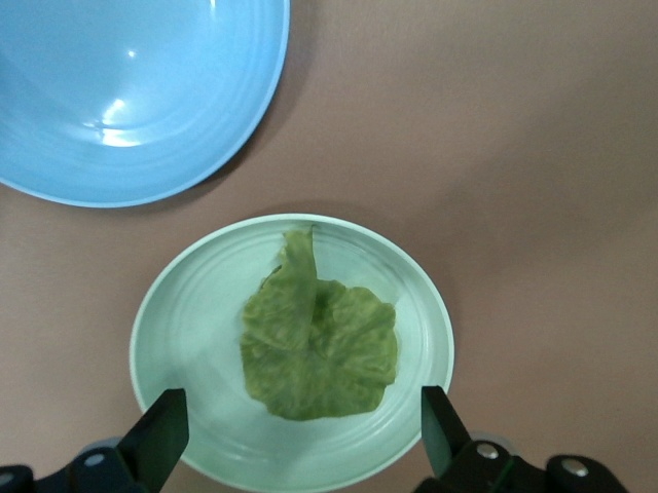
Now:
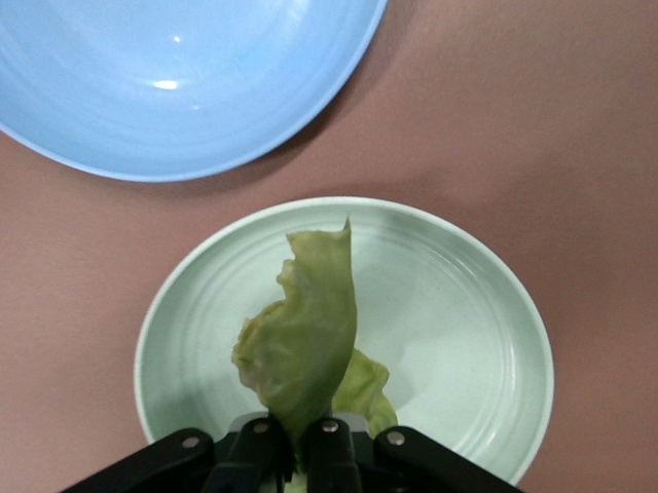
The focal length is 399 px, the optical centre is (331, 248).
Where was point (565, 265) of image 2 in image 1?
[431, 267]
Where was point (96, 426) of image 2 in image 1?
[56, 406]
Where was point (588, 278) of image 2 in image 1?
[449, 277]
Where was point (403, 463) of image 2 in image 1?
on the gripper
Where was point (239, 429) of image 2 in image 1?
on the gripper
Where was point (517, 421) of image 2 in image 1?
[400, 387]
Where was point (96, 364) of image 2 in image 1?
[55, 353]
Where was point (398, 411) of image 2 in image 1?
hidden
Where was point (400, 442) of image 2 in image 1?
on the gripper
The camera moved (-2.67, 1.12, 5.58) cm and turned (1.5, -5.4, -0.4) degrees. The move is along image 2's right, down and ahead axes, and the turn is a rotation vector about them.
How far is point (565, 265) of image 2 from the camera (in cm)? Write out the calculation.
In image 1: (431, 267)
Lens distortion: small
Without the rotation = (431, 267) rotated by (-1.5, 5.4, 0.4) degrees = (472, 279)
Shift in x = 472 - 565 = -93 px
Pixels from centre = 472 - 331 = 141 px
Depth = (focal length · move right - pixels from centre · move ahead) / shift = (399 · (-2.67) - 141 · 5.58) / (-93) = (-1065.33 - 786.78) / (-93) = -1852.11 / (-93) = 19.9 cm
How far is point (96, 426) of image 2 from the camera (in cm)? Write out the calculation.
In image 1: (56, 406)
Lens distortion: small
Without the rotation = (56, 406) rotated by (-1.5, 5.4, 0.4) degrees = (105, 407)
Shift in y = 407 - 426 = -19 px
Pixels from centre = 407 - 248 = 159 px
Depth = (focal length · move down - pixels from centre · move ahead) / shift = (399 · 1.12 - 159 · 5.58) / (-19) = (446.88 - 887.22) / (-19) = -440.34 / (-19) = 23.2 cm
